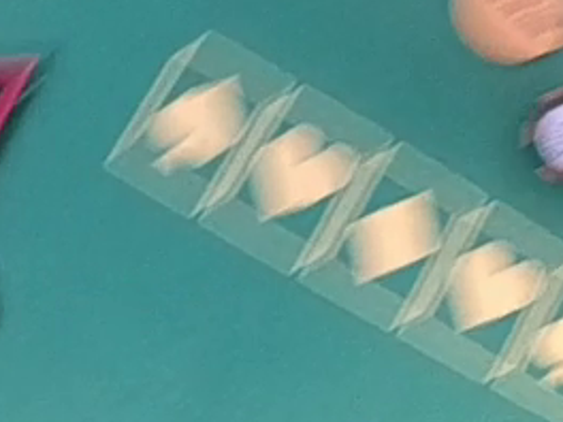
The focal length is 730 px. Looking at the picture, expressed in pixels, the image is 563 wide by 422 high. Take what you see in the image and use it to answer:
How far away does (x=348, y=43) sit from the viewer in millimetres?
294

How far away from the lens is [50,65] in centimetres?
29.1

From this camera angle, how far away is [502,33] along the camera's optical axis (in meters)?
0.29

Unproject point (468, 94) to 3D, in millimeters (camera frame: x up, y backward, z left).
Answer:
(48, -293, -78)

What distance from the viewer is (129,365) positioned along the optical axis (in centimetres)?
27.7

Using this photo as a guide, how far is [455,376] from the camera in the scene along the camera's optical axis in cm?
28.0

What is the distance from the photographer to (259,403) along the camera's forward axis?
0.908 feet

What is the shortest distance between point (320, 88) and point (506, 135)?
0.08m

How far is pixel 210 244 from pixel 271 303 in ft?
0.11

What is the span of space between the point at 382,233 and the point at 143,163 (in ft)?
0.33

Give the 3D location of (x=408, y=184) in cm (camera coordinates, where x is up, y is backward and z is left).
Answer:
(1.1, -28.8, -5.1)

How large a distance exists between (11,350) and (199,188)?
0.10 meters

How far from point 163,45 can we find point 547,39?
16.5 cm

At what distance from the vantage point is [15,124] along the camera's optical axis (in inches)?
11.32

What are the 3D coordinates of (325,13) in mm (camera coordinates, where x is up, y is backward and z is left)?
(82, -296, -19)

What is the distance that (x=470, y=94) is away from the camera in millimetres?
293

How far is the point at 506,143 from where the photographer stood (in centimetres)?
29.1

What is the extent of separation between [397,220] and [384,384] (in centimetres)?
6.5
